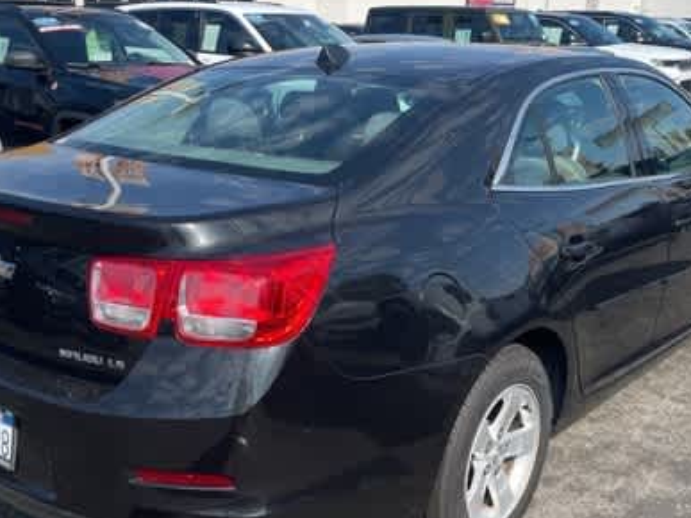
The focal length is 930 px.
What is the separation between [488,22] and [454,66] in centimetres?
1202

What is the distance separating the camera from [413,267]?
2627mm

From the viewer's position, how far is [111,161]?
2.99 m

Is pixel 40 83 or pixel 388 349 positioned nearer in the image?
pixel 388 349

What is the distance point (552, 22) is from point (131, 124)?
14599mm

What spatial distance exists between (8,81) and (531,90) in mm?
5912

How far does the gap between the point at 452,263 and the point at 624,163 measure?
136cm

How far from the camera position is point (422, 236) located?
2.70 meters

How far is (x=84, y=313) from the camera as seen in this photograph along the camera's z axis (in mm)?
2410

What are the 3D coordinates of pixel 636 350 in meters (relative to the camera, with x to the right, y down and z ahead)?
(1.21, 0.38, 3.89)

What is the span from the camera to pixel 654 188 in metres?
3.87

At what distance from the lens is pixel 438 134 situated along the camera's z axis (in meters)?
2.98

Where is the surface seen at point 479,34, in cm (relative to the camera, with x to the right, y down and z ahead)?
(209, -349, 1492)

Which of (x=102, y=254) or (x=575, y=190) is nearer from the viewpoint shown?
(x=102, y=254)

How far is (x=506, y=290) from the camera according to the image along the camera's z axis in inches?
113

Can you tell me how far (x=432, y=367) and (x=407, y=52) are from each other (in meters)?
1.60

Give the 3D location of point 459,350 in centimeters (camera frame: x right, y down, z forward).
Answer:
(33, 27, 270)

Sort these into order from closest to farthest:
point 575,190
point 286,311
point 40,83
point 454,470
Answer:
1. point 286,311
2. point 454,470
3. point 575,190
4. point 40,83

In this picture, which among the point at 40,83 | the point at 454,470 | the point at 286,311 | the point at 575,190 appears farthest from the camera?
the point at 40,83

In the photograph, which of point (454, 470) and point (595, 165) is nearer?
point (454, 470)

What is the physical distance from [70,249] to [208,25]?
985 centimetres

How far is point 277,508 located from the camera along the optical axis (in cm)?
238

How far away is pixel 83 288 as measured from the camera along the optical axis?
241 centimetres
